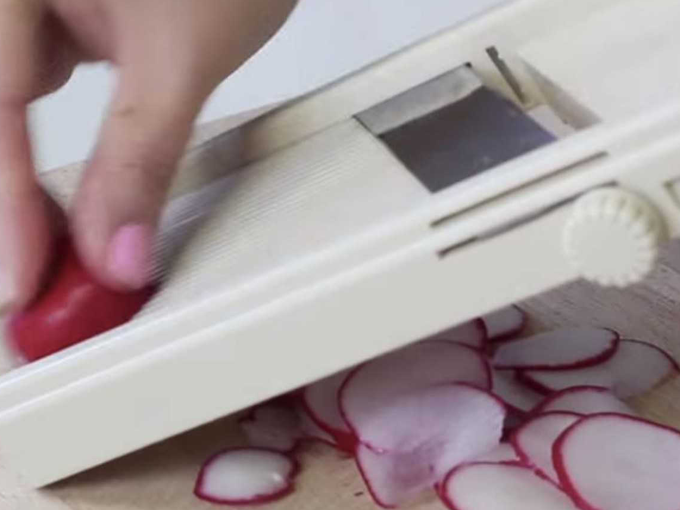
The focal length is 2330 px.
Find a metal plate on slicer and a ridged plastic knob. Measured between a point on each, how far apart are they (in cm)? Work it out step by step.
Metal plate on slicer: pixel (452, 129), depth ≈ 60.0 cm
Ridged plastic knob: pixel (613, 237), depth ≈ 53.7 cm
Difference in the image plane ≈ 4.4 cm
Depth difference = 60.0 − 53.7 = 6.3 cm
Total distance = √(difference in the image plane² + depth difference²) = √(4.4² + 6.3²) = 7.7 cm
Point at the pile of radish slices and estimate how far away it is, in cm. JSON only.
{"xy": [487, 436], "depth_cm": 59.9}
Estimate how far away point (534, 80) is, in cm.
62.6
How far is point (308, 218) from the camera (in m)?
0.585
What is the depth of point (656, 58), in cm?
58.4
